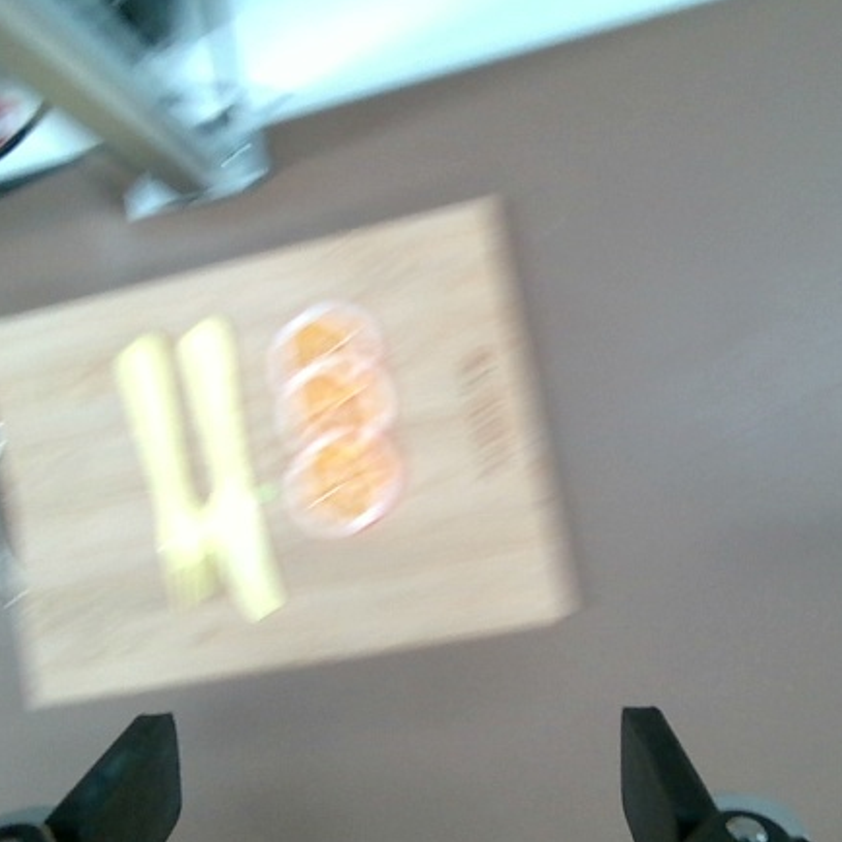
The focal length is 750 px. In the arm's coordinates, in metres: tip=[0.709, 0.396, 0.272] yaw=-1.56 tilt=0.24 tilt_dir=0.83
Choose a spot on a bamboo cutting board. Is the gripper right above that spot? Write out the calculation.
Bamboo cutting board: at (466, 561)
Going straight down, the gripper lands at: (510, 574)
Error right in the image ≈ -0.025 m
Error up in the image ≈ 0.007 m
Image right, in the arm's axes = (cos(yaw), sin(yaw)) = (cos(-1.56), sin(-1.56)) = (0.011, -1.000)
Image up, in the arm's axes = (-sin(yaw), cos(yaw)) = (1.000, 0.011)
Move = error right × image right + error up × image up = -0.025 × (0.011, -1.000) + 0.007 × (1.000, 0.011) = (0.007, 0.025) m
Target = tip + move = (0.709, 0.396) + (0.007, 0.025) = (0.716, 0.421) m
Length of the move = √(0.007² + 0.025²) = 0.026 m
Lined up (within 0.02 m)? 0.026 ≥ 0.02, so no
